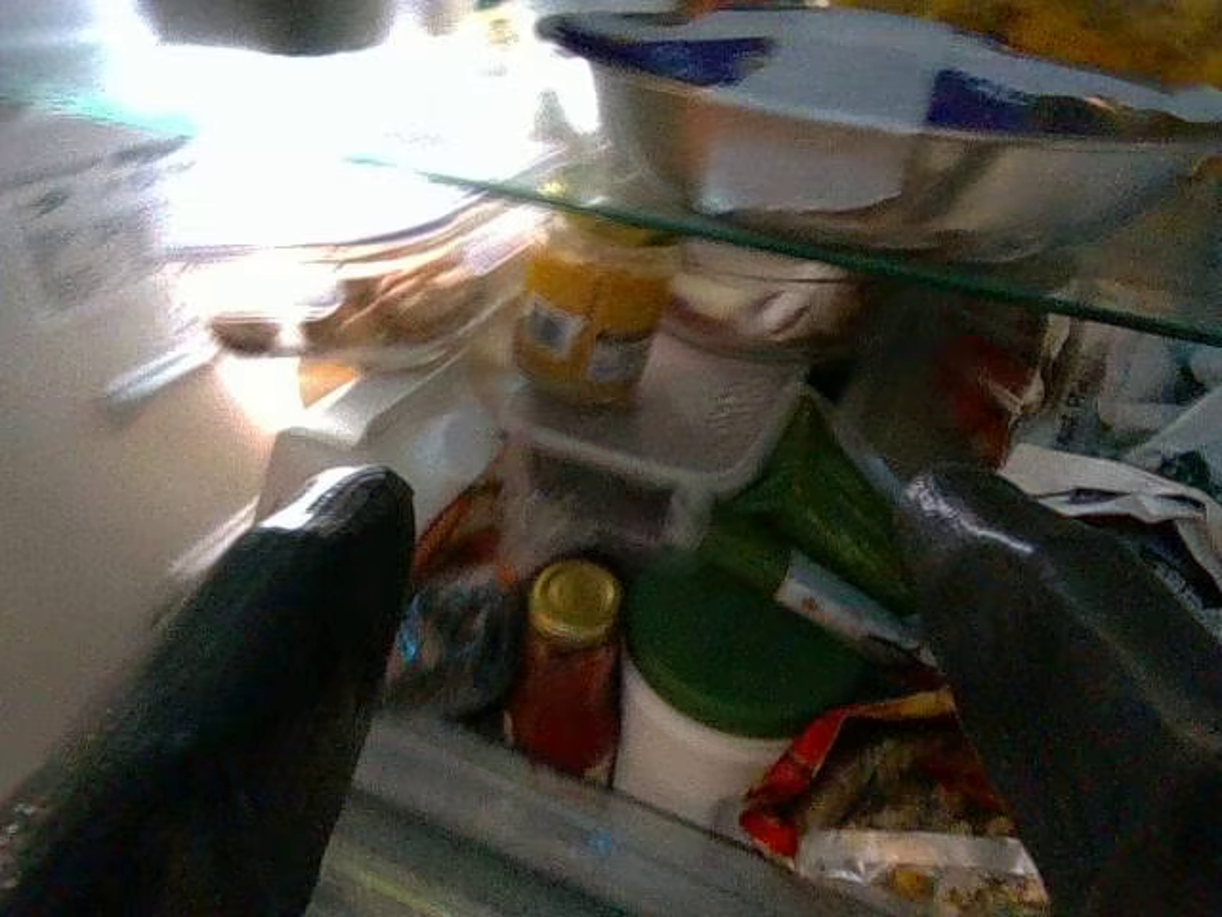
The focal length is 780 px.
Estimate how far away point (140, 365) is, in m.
0.34
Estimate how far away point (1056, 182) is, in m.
0.14
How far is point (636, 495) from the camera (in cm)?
32.0
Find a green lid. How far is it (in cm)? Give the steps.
Location: (728, 658)
Edges: (627, 598), (822, 711)
Span in pixels = sqrt((822 - 627)**2 + (711 - 598)**2) = 225 px
Physical span ~ 8.8 cm
Distance = focal length * physical span / span in pixels = 780 * 8.8 / 225 = 30.5 cm
